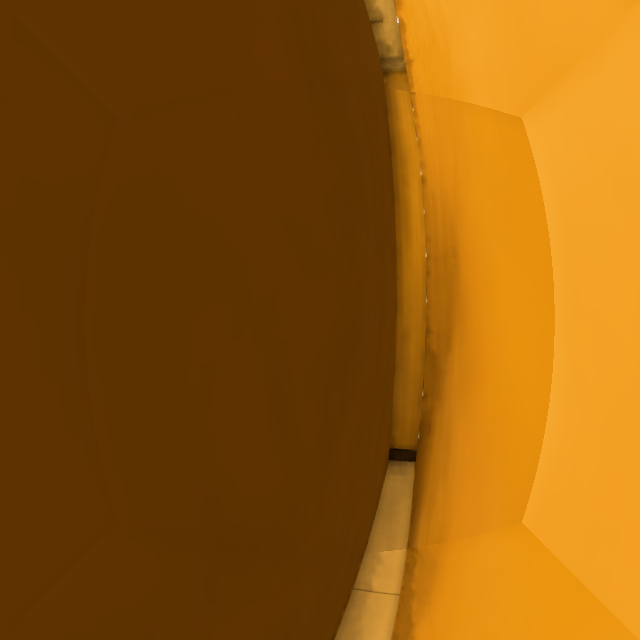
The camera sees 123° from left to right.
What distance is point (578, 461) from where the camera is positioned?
8.1cm

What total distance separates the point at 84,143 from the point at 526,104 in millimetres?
229

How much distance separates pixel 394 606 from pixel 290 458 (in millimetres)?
1042

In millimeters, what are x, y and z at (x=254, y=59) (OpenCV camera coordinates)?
(-60, -238, 195)

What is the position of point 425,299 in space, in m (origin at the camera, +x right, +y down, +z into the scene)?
(0.688, -0.134, 1.865)

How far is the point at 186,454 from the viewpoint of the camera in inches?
6.08

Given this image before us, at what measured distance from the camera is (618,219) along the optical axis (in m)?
0.061

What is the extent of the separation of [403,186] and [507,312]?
6.387 ft

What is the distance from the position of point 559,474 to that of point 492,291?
0.195 m

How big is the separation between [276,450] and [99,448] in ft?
0.638

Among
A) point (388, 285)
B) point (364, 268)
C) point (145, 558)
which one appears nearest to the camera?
point (145, 558)

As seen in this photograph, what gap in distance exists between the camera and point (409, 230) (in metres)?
1.876

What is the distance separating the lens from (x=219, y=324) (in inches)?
7.49

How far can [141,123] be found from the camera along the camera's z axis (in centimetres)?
11.0

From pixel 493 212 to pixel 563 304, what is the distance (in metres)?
0.155

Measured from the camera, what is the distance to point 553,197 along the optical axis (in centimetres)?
11.1

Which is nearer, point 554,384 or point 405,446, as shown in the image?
point 554,384

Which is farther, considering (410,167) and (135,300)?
(410,167)

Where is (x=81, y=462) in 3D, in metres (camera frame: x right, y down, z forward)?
(-0.101, 0.061, 0.088)

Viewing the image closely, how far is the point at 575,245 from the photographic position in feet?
0.314

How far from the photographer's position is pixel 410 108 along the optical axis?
5.922ft

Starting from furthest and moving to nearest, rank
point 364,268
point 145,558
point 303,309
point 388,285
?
point 388,285
point 364,268
point 303,309
point 145,558

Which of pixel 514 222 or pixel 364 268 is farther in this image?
pixel 364 268
